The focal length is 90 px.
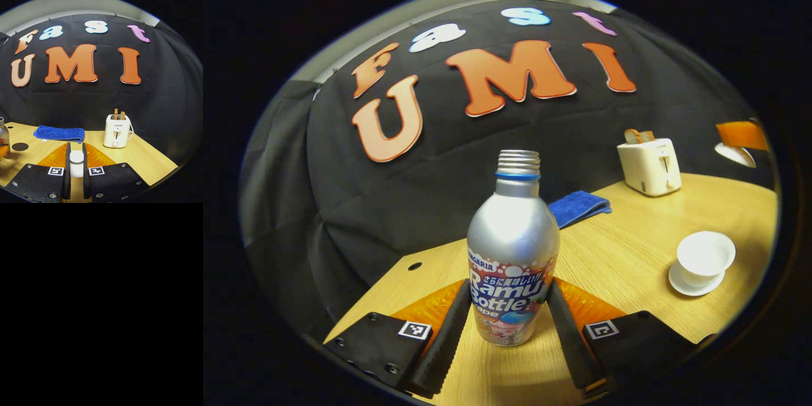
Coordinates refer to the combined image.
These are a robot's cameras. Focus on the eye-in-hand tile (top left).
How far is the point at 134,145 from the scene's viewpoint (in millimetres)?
422

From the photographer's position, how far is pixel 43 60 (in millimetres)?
496

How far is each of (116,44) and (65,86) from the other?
0.513 m

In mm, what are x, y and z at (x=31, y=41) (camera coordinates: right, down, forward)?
(-557, -651, 449)

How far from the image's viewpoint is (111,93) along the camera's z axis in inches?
22.72

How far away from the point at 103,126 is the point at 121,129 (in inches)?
10.23

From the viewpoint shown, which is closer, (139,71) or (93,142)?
(93,142)

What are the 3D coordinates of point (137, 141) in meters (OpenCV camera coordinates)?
(0.235, 0.257, 0.464)

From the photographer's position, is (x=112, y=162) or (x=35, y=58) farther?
(x=35, y=58)

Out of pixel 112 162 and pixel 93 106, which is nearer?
pixel 112 162

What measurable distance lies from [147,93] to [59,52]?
69.5cm

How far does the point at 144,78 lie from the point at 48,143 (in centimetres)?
75.8

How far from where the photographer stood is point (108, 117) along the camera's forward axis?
1.624 ft

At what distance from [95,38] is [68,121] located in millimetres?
730

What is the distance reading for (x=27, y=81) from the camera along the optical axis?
0.501m

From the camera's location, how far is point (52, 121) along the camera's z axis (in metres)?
0.575

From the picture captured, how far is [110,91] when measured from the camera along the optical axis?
1.885 ft

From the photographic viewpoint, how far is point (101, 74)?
550 millimetres

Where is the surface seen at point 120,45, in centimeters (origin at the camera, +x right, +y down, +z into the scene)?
(17.3, -44.9, 52.1)

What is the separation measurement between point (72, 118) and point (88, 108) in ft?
0.459

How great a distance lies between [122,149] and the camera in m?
0.389
